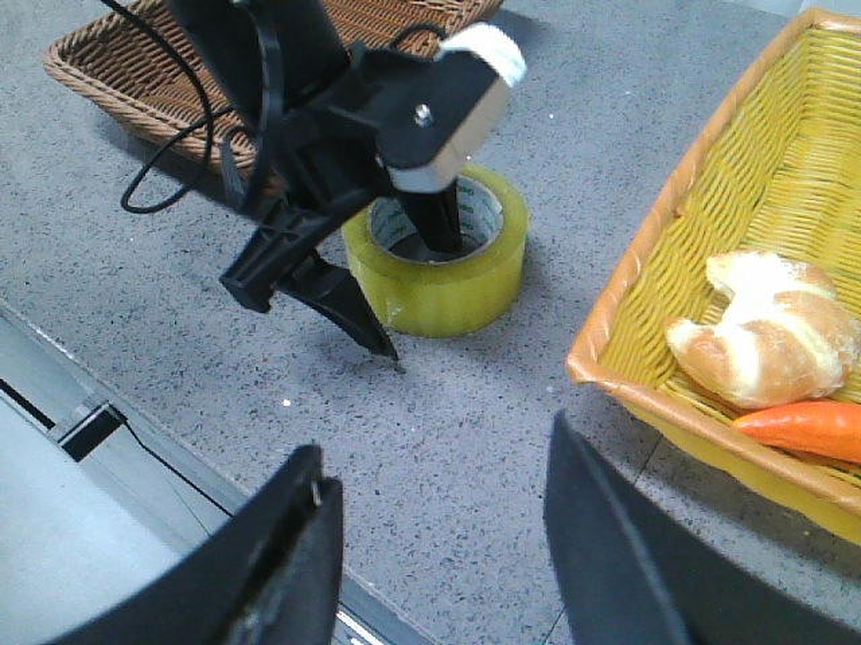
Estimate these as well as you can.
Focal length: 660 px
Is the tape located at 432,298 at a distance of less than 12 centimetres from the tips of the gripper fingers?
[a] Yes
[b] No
b
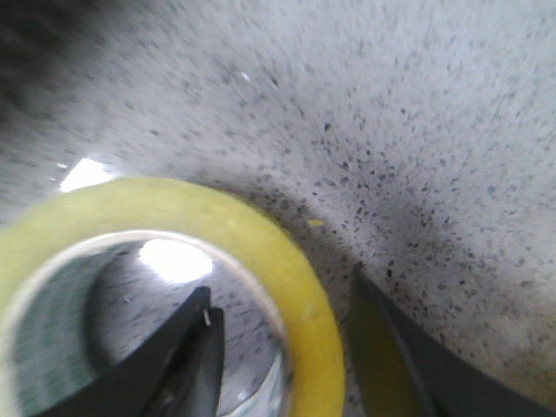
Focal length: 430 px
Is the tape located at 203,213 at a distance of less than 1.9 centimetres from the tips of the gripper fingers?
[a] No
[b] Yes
a
